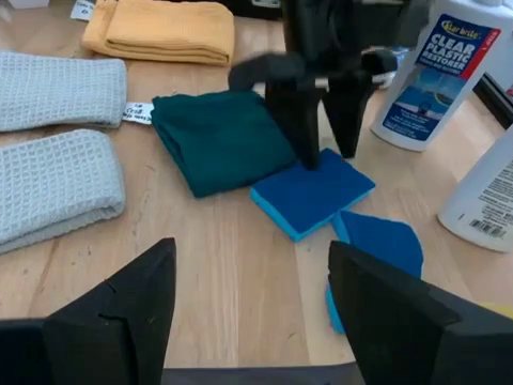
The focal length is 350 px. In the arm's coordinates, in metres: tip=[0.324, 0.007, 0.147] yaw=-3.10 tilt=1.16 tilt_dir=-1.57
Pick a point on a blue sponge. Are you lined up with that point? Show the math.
Blue sponge: at (300, 196)
Where the gripper would land, going straight down: (224, 369)
Error right in the image ≈ 0.071 m
Error up in the image ≈ 0.155 m
Image right, in the arm's axes = (cos(yaw), sin(yaw)) = (cos(-3.10), sin(-3.10)) = (-0.999, -0.042)
Image up, in the arm's axes = (-sin(yaw), cos(yaw)) = (0.042, -0.999)
Move = error right · image right + error up · image up = 0.071 · (-0.999, -0.042) + 0.155 · (0.042, -0.999) = (-0.064, -0.158) m
New position = tip + move = (0.324, 0.007) + (-0.064, -0.158) = (0.260, -0.151) m
Length of the move = √((-0.064)² + (-0.158)²) = 0.170 m
Lined up (within 0.02 m)? 0.170 ≥ 0.02, so no
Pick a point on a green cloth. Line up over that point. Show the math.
Green cloth: at (227, 144)
Where the gripper would land, going straight down: (224, 369)
Error right in the image ≈ 0.004 m
Error up in the image ≈ 0.206 m
Image right, in the arm's axes = (cos(yaw), sin(yaw)) = (cos(-3.10), sin(-3.10)) = (-0.999, -0.042)
Image up, in the arm's axes = (-sin(yaw), cos(yaw)) = (0.042, -0.999)
Move = error right · image right + error up · image up = 0.004 · (-0.999, -0.042) + 0.206 · (0.042, -0.999) = (0.005, -0.206) m
New position = tip + move = (0.324, 0.007) + (0.005, -0.206) = (0.329, -0.199) m
Length of the move = √(0.005² + (-0.206)²) = 0.206 m
Lined up to begin with (within 0.02 m)? 0.206 ≥ 0.02, so no
